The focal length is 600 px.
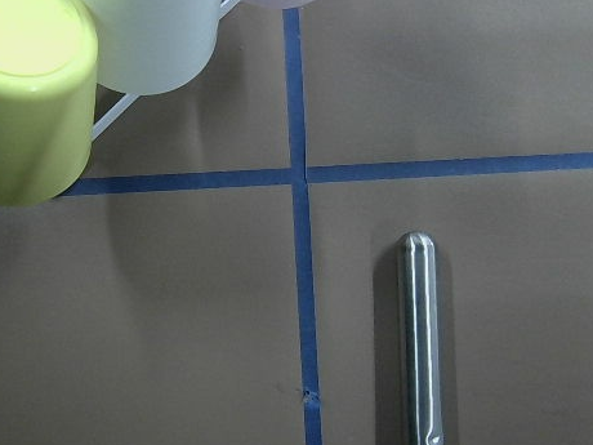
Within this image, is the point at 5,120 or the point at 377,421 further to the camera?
the point at 377,421

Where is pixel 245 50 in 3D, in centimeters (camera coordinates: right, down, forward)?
(-3.1, -10.3, 36.3)

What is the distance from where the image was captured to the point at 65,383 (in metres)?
0.350

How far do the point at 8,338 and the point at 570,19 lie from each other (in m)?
0.390

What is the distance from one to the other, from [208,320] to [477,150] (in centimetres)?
19.3

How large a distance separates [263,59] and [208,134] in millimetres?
56

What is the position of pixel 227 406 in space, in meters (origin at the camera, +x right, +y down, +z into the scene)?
(-0.041, 0.111, 0.355)

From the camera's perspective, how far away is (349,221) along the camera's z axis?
36.4 cm

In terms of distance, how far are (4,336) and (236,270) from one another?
14.4cm

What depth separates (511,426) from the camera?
36.5 cm

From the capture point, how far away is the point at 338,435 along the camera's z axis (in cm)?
35.9

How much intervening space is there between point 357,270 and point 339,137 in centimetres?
8.1

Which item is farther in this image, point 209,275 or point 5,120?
point 209,275

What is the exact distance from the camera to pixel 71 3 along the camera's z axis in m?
0.221

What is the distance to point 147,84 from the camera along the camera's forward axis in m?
0.266

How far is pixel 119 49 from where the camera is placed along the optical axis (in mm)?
244

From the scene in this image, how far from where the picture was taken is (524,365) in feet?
1.204

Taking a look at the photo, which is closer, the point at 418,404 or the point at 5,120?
the point at 5,120

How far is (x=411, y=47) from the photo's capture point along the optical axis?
0.369 metres

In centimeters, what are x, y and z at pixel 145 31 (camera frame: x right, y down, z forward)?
(-5.9, -7.5, 23.5)

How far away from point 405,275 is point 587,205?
122 mm
